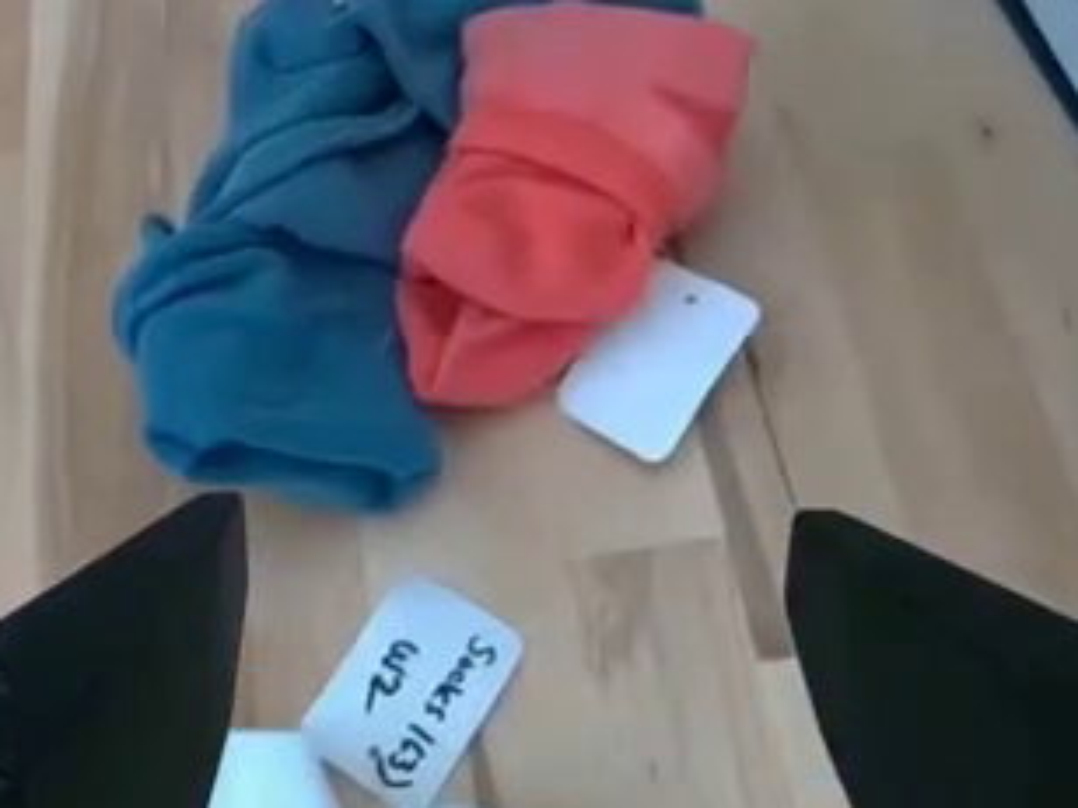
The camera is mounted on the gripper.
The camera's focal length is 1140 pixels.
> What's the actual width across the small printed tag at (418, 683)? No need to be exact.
The small printed tag at (418, 683): about 4 cm.
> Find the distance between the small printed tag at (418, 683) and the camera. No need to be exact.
Somewhere near 27 cm.
